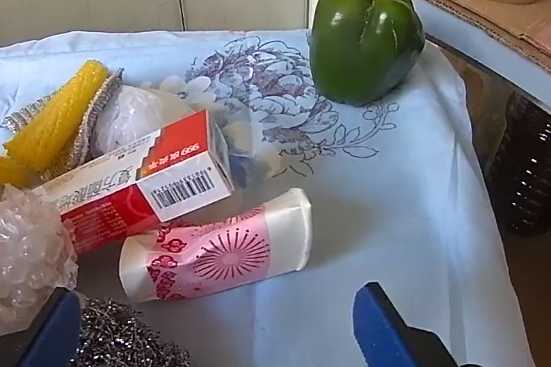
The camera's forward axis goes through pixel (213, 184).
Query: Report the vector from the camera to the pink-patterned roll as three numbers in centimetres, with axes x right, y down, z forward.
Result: [-0.1, 3.1, 17.2]
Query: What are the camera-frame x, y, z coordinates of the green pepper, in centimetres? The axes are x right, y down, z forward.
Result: [8.9, -8.3, 23.9]
